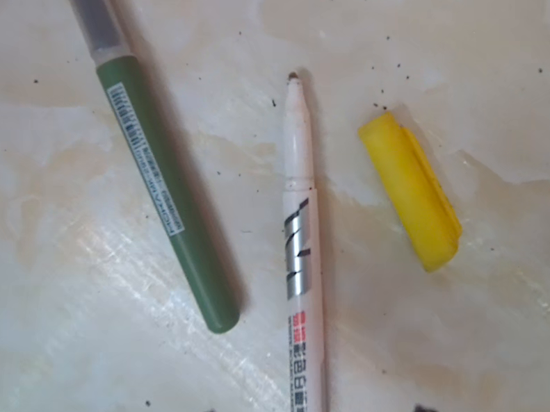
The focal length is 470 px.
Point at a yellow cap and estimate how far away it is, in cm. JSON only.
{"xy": [410, 193], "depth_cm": 12.6}
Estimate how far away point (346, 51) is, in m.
0.135
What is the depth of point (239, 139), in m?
0.140
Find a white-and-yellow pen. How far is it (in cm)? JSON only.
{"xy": [304, 280], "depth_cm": 13.2}
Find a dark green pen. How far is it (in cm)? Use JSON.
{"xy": [147, 150], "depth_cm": 13.1}
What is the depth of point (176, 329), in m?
0.146
